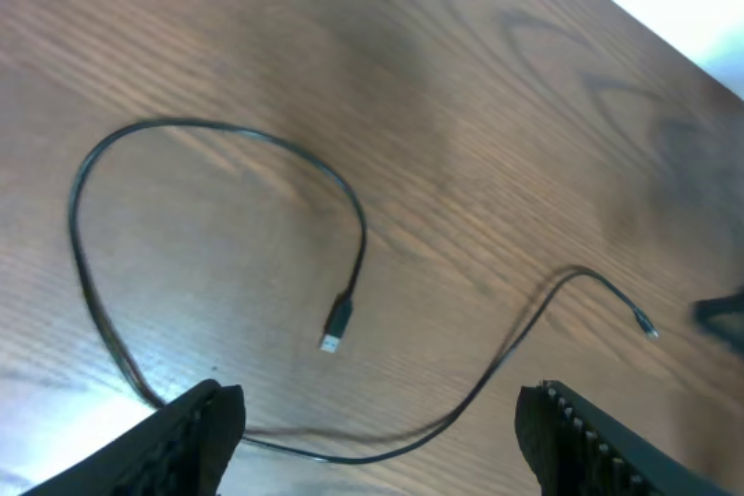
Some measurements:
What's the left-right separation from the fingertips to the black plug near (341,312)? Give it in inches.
Just about 1.3in left.
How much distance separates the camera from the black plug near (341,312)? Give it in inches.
Its depth is about 14.1in.
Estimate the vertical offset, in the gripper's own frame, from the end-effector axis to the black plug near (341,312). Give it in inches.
It's 5.2in down.
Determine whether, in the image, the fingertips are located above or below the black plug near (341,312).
The fingertips appear below the black plug near (341,312) in the image.
